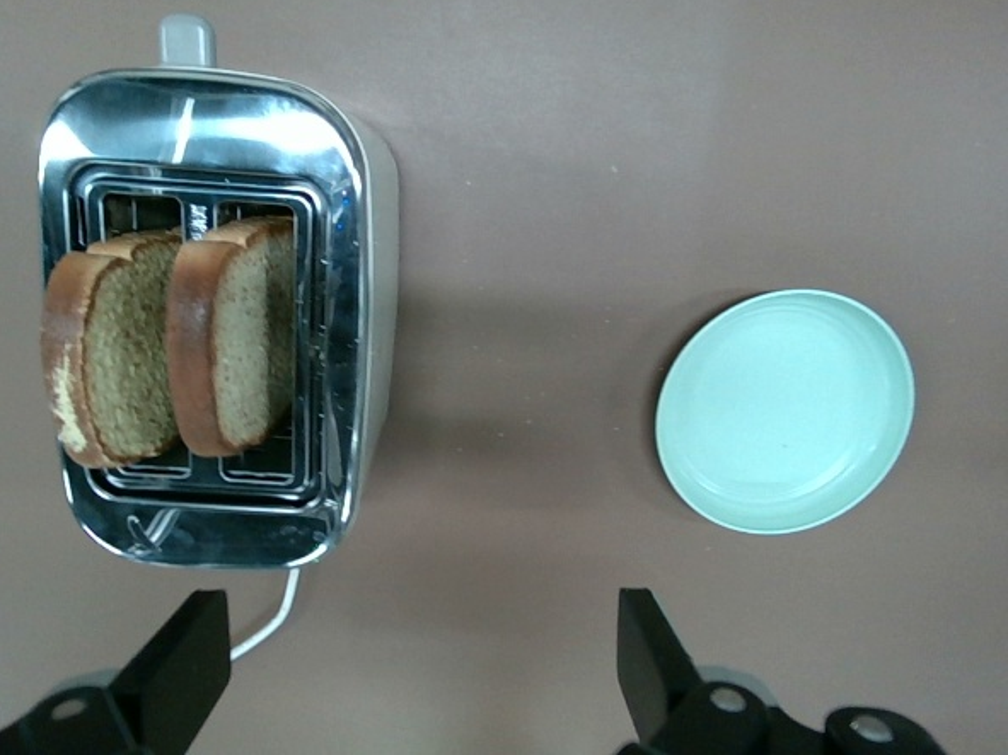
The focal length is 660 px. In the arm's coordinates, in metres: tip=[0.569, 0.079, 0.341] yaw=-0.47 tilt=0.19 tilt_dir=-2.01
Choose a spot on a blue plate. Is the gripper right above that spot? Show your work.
Blue plate: at (787, 401)
Where the gripper would land: (450, 310)
Error right in the image ≈ 0.262 m
Error up in the image ≈ -0.078 m
Image right, in the arm's axes = (cos(yaw), sin(yaw)) = (cos(-0.47), sin(-0.47)) = (0.892, -0.453)
Image up, in the arm's axes = (-sin(yaw), cos(yaw)) = (0.453, 0.892)
Move = error right * image right + error up * image up = 0.262 * (0.892, -0.453) + (-0.078) * (0.453, 0.892) = (0.198, -0.188) m
Goal = tip + move = (0.569, 0.079) + (0.198, -0.188) = (0.767, -0.109) m
Length of the move = sqrt(0.198^2 + (-0.188)^2) = 0.273 m
Lined up (within 0.02 m)? 0.273 >= 0.02, so no
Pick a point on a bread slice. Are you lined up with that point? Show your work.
Bread slice: at (232, 282)
Where the gripper would land: (450, 310)
Error right in the image ≈ -0.089 m
Error up in the image ≈ 0.058 m
Image right, in the arm's axes = (cos(yaw), sin(yaw)) = (cos(-0.47), sin(-0.47)) = (0.892, -0.453)
Image up, in the arm's axes = (-sin(yaw), cos(yaw)) = (0.453, 0.892)
Move = error right * image right + error up * image up = -0.089 * (0.892, -0.453) + 0.058 * (0.453, 0.892) = (-0.053, 0.092) m
Goal = tip + move = (0.569, 0.079) + (-0.053, 0.092) = (0.516, 0.171) m
Length of the move = sqrt((-0.053)^2 + 0.092^2) = 0.106 m
Lined up (within 0.02 m)? 0.106 >= 0.02, so no
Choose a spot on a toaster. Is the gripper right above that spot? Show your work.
Toaster: at (186, 145)
Where the gripper would land: (450, 310)
Error right in the image ≈ -0.109 m
Error up in the image ≈ 0.116 m
Image right, in the arm's axes = (cos(yaw), sin(yaw)) = (cos(-0.47), sin(-0.47)) = (0.892, -0.453)
Image up, in the arm's axes = (-sin(yaw), cos(yaw)) = (0.453, 0.892)
Move = error right * image right + error up * image up = -0.109 * (0.892, -0.453) + 0.116 * (0.453, 0.892) = (-0.045, 0.153) m
Goal = tip + move = (0.569, 0.079) + (-0.045, 0.153) = (0.524, 0.232) m
Length of the move = sqrt((-0.045)^2 + 0.153^2) = 0.159 m
Lined up (within 0.02 m)? 0.159 >= 0.02, so no
